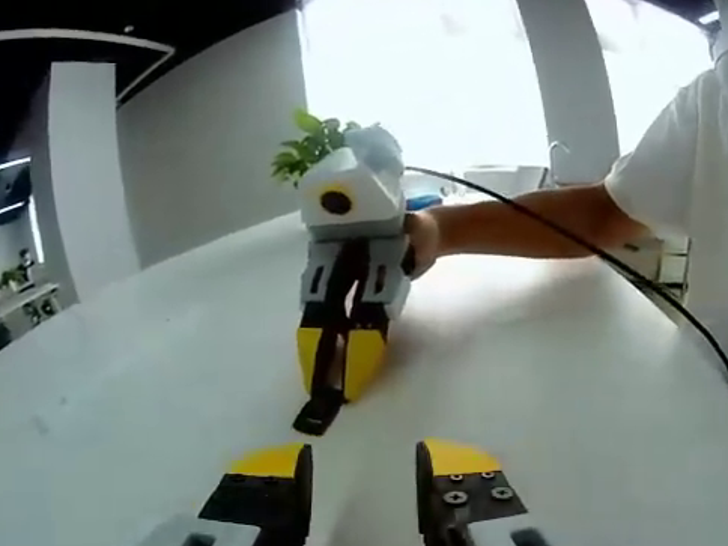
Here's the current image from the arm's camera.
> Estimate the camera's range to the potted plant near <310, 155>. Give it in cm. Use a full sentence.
Relative to the camera, the potted plant near <310, 155> sits at a depth of 84.8 cm.
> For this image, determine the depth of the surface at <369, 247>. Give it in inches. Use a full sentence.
Along the camera's viewing axis, the surface at <369, 247> is 10.4 in out.
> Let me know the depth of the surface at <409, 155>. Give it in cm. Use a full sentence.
The distance between the lens and the surface at <409, 155> is 212.8 cm.
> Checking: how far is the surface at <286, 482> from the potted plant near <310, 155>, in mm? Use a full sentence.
The potted plant near <310, 155> lies at a distance from the surface at <286, 482> of about 875 mm.
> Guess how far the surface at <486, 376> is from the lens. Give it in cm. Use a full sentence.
The surface at <486, 376> appears at a camera distance of 21.2 cm.
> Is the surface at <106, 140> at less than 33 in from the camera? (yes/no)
no
